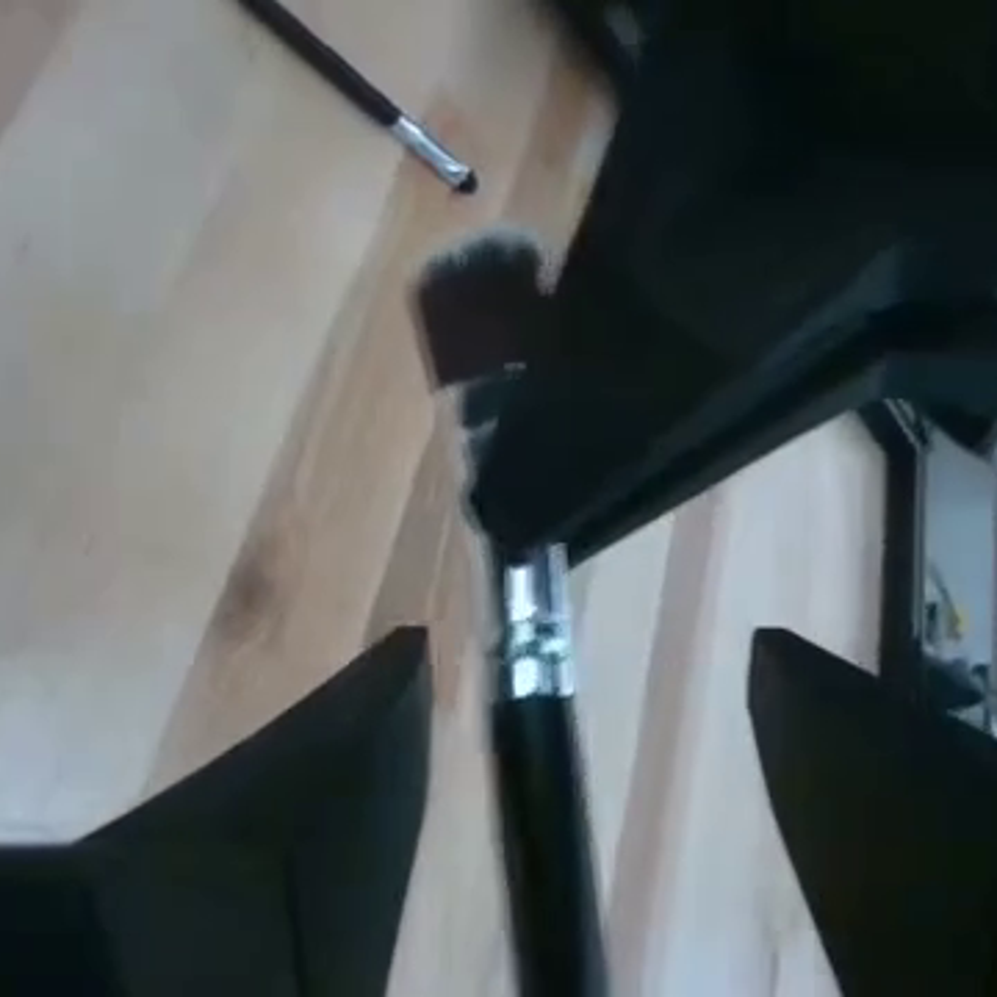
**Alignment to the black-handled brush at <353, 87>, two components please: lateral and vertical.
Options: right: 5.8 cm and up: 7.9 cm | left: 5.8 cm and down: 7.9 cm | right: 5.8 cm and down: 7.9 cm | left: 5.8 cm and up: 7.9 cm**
left: 5.8 cm and up: 7.9 cm

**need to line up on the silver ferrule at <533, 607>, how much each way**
Left: 0.8 cm and up: 1.0 cm

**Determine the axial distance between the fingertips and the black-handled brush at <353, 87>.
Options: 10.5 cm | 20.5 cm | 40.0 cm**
20.5 cm

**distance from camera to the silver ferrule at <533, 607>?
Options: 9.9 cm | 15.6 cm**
9.9 cm

